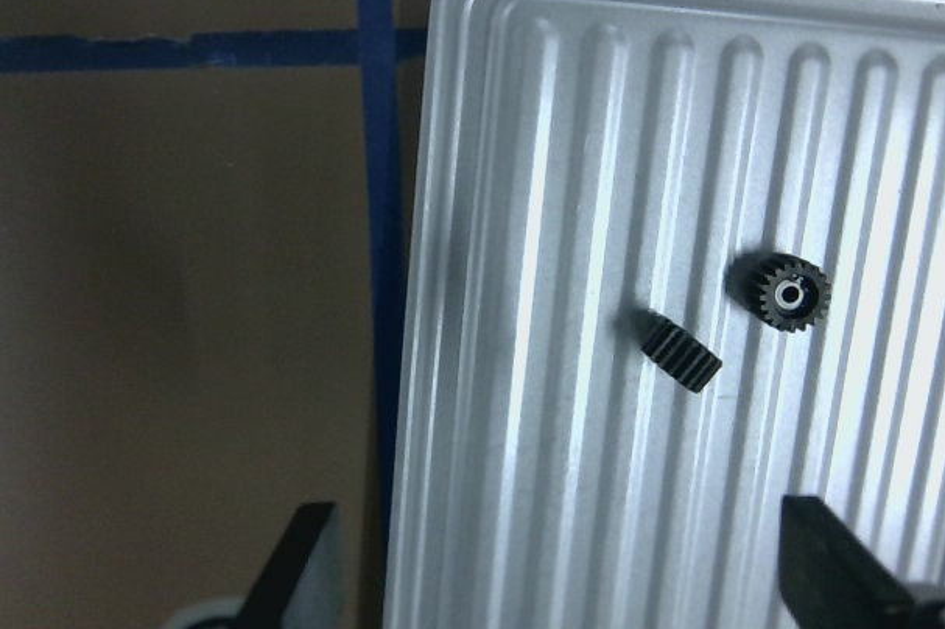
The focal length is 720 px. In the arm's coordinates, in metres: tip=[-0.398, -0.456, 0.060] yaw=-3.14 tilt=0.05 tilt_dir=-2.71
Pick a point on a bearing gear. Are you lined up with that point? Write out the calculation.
Bearing gear: pixel (786, 290)
Where the gripper would land: (531, 423)
Gap right in the image: about 0.076 m
Gap up in the image: about 0.040 m
Image right, in the arm's axes = (cos(yaw), sin(yaw)) = (cos(-3.14), sin(-3.14)) = (-1.000, -0.002)
Image up, in the arm's axes = (-sin(yaw), cos(yaw)) = (0.002, -1.000)
Move = gap right * image right + gap up * image up = 0.076 * (-1.000, -0.002) + 0.040 * (0.002, -1.000) = (-0.076, -0.040) m
New position = tip + move = (-0.398, -0.456) + (-0.076, -0.040) = (-0.474, -0.496) m
Length of the move = sqrt((-0.076)^2 + (-0.040)^2) = 0.086 m
Lined up (within 0.02 m)? 0.086 >= 0.02, so no
